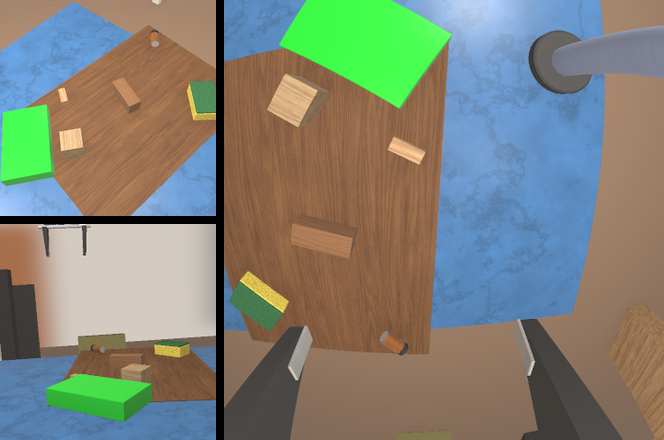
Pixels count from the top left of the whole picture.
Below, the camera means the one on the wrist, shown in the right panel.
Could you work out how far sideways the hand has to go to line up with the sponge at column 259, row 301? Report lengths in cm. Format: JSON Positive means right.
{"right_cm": -28.2}

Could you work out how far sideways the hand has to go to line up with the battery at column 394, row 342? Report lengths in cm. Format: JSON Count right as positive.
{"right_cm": -5.5}

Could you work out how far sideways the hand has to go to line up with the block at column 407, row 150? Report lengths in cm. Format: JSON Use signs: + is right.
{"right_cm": -1.7}

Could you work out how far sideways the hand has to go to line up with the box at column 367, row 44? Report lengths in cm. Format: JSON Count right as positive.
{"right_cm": -5.9}

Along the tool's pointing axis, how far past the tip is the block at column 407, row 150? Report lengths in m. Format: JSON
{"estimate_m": 0.292}

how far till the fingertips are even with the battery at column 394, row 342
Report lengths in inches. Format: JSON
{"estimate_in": 10.9}

